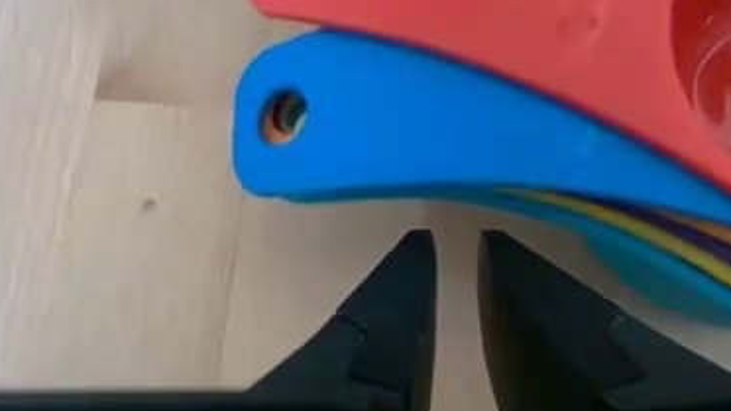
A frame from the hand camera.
Query: Checking: how far is the surface at (730, 329) from my camera right now?
Result: The z-distance from the camera to the surface at (730, 329) is 0.143 m.
Query: Give me the direct distance from the surface at (409, 329) to the surface at (223, 81).
Result: The surface at (223, 81) lies at a distance from the surface at (409, 329) of about 0.120 m.
Query: Camera-to-surface at (694, 172) range?
Result: The camera depth at the surface at (694, 172) is 0.079 m.
Query: I want to know how far the surface at (223, 81) is from the camera.
Result: The distance from the camera to the surface at (223, 81) is 0.174 m.
Query: How far away does the surface at (132, 382) sit from the point where this was shot?
Result: The surface at (132, 382) appears at a camera distance of 0.158 m.
Query: depth of the surface at (382, 44)
Result: The camera is separated from the surface at (382, 44) by 0.095 m.
